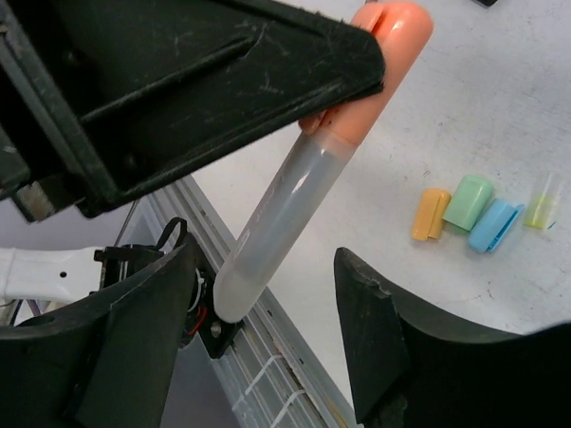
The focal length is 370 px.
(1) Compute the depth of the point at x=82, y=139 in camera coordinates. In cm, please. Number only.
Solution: 8.9
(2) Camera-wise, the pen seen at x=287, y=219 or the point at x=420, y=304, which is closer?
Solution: point at x=420, y=304
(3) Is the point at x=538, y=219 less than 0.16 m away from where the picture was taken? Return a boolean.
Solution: false
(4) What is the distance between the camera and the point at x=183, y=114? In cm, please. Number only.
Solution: 9.8
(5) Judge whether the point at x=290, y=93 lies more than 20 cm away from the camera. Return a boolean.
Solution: false
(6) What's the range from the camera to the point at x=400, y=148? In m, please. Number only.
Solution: 0.351
